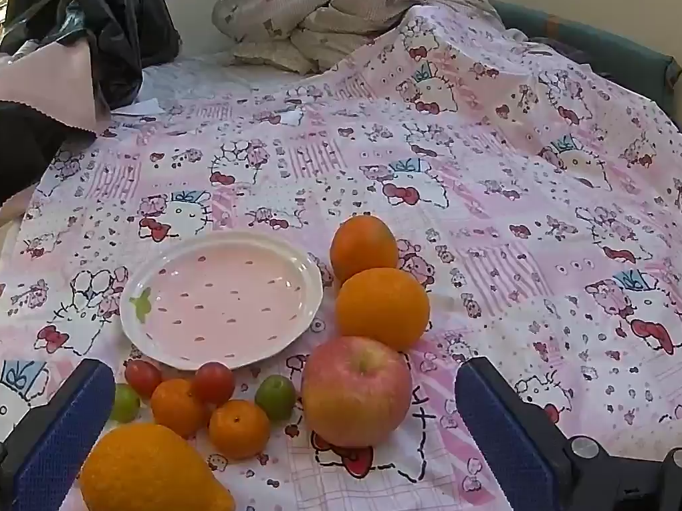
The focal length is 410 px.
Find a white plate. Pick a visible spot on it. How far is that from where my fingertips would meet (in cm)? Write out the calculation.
Where the fingertips would meet: pixel (288, 358), depth: about 12.9 cm
White plate: pixel (226, 296), depth: about 42.8 cm
Forward = object depth - fingertip depth = 42.8 - 12.9 = 29.9 cm
Right of the fingertips: about -6.3 cm
Down from the fingertips: about 1.8 cm
Straight-line distance = sqrt(forward^2 + right^2 + down^2) = sqrt(29.9^2 + (-6.3)^2 + 1.8^2) = 30.6 cm
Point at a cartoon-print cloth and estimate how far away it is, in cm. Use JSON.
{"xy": [571, 242], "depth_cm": 42.0}
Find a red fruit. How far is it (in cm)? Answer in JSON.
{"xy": [214, 383], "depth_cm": 29.0}
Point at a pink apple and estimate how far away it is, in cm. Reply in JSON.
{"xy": [356, 380], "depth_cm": 26.1}
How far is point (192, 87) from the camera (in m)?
1.11
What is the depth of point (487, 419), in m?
0.09
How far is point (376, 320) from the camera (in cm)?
33.1
